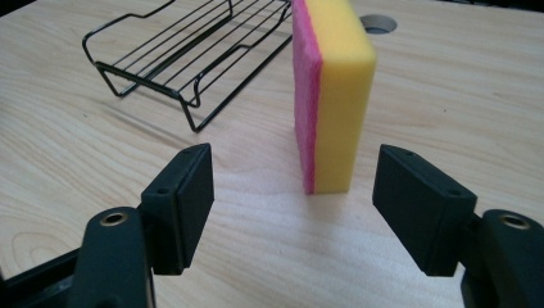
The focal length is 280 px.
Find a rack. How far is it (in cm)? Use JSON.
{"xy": [214, 41], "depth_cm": 34.7}
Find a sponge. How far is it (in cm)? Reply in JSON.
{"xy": [332, 50], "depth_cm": 11.6}
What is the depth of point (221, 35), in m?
0.354
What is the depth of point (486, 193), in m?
0.190
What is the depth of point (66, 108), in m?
0.286
